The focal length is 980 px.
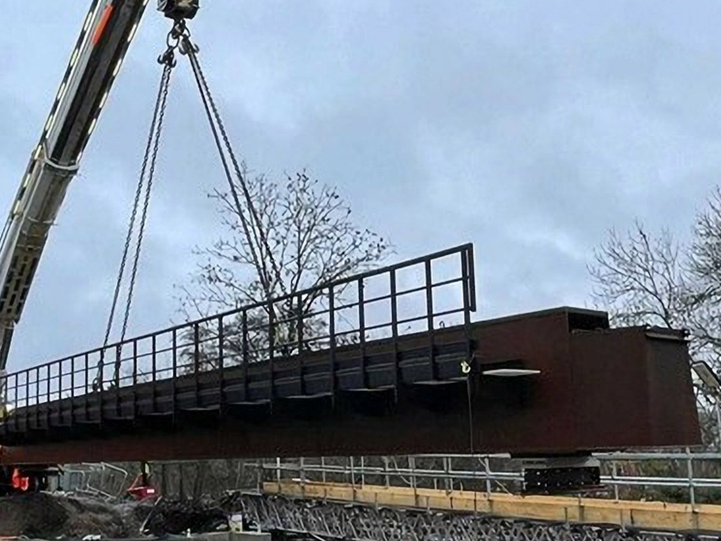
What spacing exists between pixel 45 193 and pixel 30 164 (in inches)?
42.6

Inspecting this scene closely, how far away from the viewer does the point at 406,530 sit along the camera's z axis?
2464 centimetres

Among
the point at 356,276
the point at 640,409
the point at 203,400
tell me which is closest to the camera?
the point at 640,409

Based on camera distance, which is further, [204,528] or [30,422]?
[204,528]

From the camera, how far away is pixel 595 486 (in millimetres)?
11368

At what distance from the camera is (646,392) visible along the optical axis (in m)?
10.2

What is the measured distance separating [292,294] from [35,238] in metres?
12.9

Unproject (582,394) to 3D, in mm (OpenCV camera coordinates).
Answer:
(2375, 1331, 10583)

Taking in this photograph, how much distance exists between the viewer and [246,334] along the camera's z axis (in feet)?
51.9

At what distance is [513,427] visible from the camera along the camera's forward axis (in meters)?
11.4

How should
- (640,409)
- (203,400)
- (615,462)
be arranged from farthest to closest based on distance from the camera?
(615,462)
(203,400)
(640,409)

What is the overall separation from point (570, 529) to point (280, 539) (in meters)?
12.7

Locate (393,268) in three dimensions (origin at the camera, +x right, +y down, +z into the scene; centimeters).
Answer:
(42, -3, 1279)

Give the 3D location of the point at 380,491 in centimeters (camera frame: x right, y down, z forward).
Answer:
(53, 588, 2609)

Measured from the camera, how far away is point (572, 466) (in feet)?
36.9

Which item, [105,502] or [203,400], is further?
[105,502]

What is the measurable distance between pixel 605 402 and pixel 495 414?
5.15 ft

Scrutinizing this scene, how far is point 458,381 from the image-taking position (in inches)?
458

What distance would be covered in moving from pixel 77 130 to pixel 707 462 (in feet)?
56.4

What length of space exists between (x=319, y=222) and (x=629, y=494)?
21013 millimetres

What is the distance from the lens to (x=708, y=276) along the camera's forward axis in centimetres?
3207

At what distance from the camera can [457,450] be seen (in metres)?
12.2

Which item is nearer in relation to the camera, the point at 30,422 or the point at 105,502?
the point at 30,422
